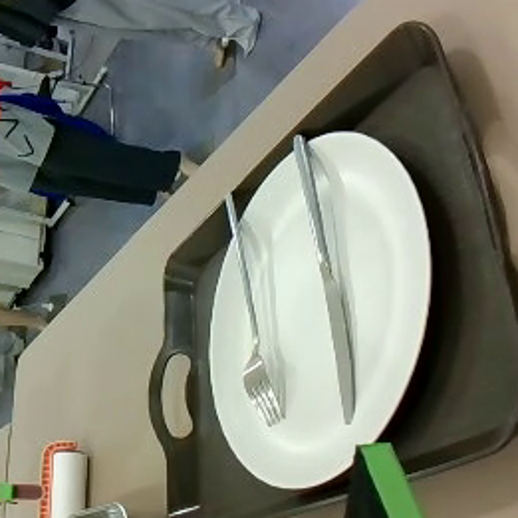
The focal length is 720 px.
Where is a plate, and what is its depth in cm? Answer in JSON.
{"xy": [370, 203], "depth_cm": 47.3}
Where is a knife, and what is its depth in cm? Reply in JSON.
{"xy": [340, 324], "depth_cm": 47.5}
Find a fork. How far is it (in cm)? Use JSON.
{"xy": [260, 388], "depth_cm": 54.3}
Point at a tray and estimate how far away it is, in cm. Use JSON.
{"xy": [463, 407], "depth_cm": 37.8}
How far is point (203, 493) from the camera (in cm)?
62.3
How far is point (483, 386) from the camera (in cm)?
37.0
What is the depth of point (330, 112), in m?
0.521
